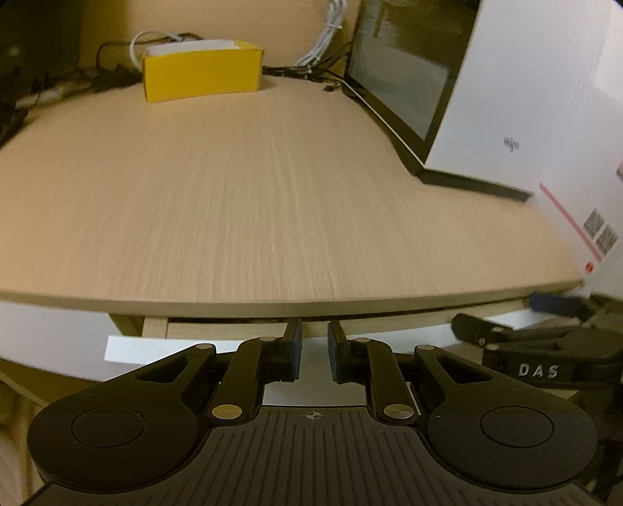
Query: What's the range from the camera to the spot at pixel 500,394 in centimeters?
Result: 6 cm
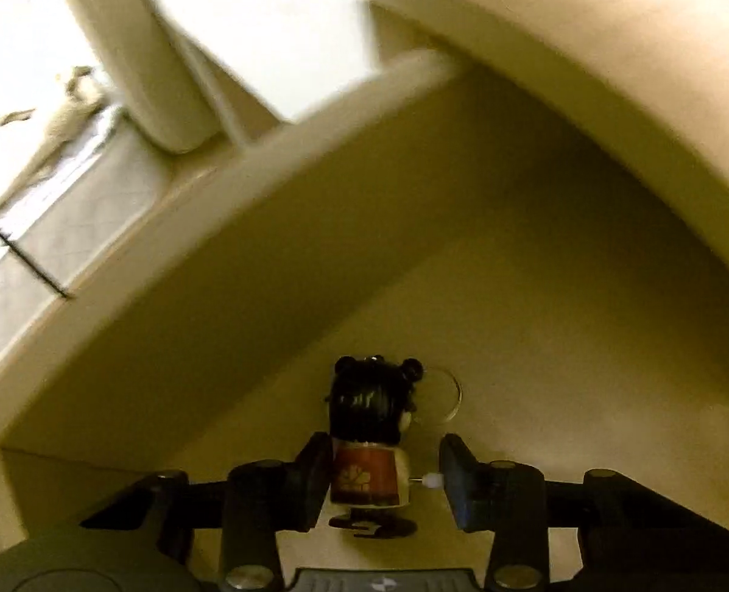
Query: What's the range from the camera to the spot at pixel 433,387 in centimeters?
Result: 18 cm
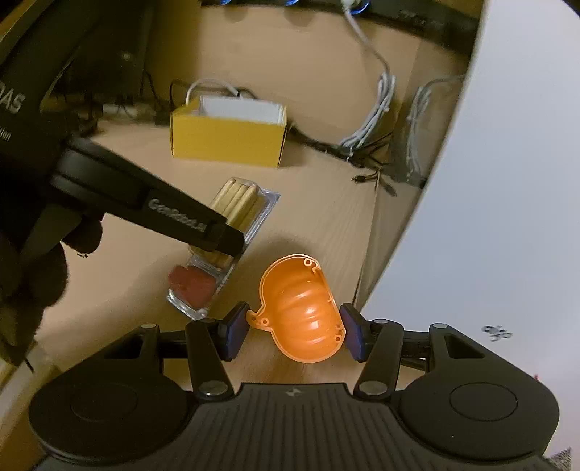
Query: What's the range from the camera to the spot at pixel 260,106 in centimeters?
Result: 48 cm
